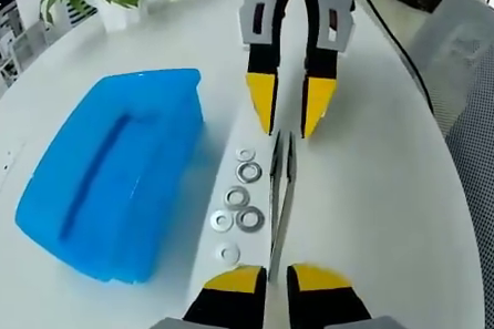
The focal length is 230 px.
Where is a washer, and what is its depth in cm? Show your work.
Pixel: (251, 212)
Edge pixels: (236, 219), (264, 219)
Span in pixels = 264 − 236 = 28 px
True span ≈ 1.9 cm
Depth = focal length × true span ÷ span in pixels = 230 × 1.9 ÷ 28 = 15.6 cm
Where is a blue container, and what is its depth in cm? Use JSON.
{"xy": [96, 203], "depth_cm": 15.3}
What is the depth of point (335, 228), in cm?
15.0
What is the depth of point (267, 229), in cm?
15.0
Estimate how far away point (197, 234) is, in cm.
14.6
